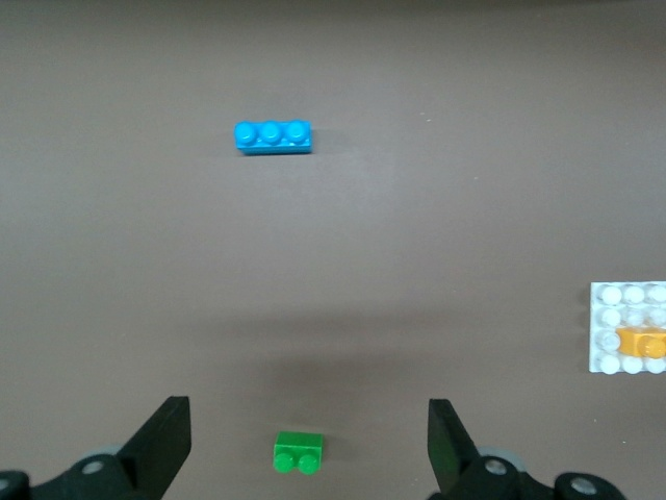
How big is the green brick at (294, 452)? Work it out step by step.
Physical size ≈ 6.3 cm
Edges: (273, 451), (321, 454)
Size in pixels = √((321 - 273)² + (454 - 451)²) = 48 px
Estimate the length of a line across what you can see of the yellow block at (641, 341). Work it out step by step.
Physical size ≈ 3.9 cm
Edges: (641, 327), (641, 356)
Size in pixels = 356 - 327 = 29 px
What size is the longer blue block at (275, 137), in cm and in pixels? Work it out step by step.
Physical size ≈ 9.2 cm
Edges: (235, 139), (310, 136)
Size in pixels = √((310 - 235)² + (139 - 136)²) = 75 px
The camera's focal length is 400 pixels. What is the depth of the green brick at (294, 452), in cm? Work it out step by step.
Depth = focal length · physical size / size in pixels = 400 · 6.3 / 48 = 52.5 cm
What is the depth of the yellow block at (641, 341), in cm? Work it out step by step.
Depth = focal length · physical size / size in pixels = 400 · 3.9 / 29 = 53.8 cm
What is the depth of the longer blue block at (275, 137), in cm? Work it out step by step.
Depth = focal length · physical size / size in pixels = 400 · 9.2 / 75 = 49.1 cm
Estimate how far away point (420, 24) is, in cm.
53.8
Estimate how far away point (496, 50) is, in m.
0.541
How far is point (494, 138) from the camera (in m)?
0.547
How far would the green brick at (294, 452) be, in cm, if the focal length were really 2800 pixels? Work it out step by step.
Depth = focal length · physical size / size in pixels = 2800 · 6.3 / 48 = 367.5 cm
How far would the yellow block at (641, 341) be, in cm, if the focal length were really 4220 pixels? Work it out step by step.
Depth = focal length · physical size / size in pixels = 4220 · 3.9 / 29 = 567.5 cm
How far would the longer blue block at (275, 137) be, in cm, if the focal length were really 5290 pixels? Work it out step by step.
Depth = focal length · physical size / size in pixels = 5290 · 9.2 / 75 = 648.9 cm
